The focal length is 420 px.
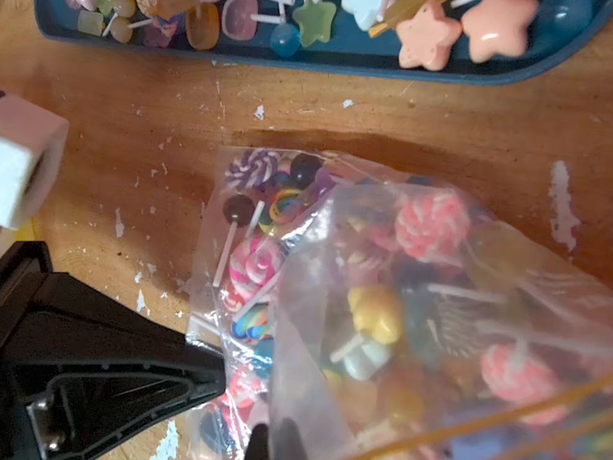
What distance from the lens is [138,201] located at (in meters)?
0.270

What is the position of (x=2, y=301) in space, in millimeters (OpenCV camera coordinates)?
(-119, 26, 154)

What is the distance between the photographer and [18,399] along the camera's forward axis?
0.146 metres

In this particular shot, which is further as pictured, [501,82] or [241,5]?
[241,5]

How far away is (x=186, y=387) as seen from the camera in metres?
0.172

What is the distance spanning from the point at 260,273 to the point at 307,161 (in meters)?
0.049

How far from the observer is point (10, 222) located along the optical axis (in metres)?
0.117

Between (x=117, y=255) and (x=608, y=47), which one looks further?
(x=117, y=255)

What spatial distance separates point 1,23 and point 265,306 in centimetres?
41.1

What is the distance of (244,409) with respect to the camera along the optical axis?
0.180m

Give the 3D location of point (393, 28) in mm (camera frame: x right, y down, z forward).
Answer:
(34, -75, 166)

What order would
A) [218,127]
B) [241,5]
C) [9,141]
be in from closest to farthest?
[9,141]
[241,5]
[218,127]

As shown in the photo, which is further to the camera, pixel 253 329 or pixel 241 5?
pixel 241 5

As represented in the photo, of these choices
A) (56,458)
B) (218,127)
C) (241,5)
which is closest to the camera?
(56,458)

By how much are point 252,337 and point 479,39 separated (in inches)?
5.30

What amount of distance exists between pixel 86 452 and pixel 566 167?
0.684ft

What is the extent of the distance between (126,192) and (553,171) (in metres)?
0.246

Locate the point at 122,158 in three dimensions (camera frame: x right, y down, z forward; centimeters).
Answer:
(-13.0, -4.7, 27.9)

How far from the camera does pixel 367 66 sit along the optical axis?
180 mm

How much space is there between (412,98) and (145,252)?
188mm

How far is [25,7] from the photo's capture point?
0.350 metres

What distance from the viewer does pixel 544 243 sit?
0.153 metres

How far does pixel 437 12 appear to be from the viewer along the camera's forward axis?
15.2 centimetres
